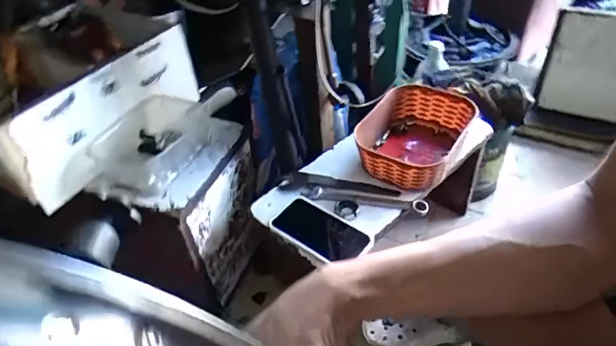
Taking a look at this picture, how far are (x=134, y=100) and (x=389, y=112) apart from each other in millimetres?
447

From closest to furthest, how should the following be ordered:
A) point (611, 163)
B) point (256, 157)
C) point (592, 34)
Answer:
point (611, 163) → point (256, 157) → point (592, 34)

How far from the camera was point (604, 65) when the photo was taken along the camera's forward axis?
1.011m

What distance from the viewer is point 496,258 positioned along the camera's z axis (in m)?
0.316

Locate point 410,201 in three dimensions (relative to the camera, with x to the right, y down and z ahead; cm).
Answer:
(16.4, 4.6, 70.9)

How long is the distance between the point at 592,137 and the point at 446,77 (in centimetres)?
41.4

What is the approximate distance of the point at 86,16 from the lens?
0.800 m

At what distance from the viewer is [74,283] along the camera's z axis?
17.4 cm

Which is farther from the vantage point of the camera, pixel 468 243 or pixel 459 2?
pixel 459 2

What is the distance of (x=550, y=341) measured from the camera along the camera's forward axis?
36.2 centimetres

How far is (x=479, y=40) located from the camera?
1.314 m

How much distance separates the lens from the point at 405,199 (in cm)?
71.8

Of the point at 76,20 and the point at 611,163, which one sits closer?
the point at 611,163

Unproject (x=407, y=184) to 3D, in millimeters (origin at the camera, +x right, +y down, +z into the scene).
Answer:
(162, 19, 720)

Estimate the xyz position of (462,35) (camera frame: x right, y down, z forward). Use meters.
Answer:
(0.458, -0.407, 1.309)

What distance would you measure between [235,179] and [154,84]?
215 millimetres

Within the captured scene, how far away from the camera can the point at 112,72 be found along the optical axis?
67.6 cm

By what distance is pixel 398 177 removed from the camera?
0.710m

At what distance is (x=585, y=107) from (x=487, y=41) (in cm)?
37.0

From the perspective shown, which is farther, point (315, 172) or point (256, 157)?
point (256, 157)

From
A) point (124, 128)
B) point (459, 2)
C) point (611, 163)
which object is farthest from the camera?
point (459, 2)

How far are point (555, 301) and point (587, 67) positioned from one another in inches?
35.57

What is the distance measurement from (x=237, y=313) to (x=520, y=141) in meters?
0.792
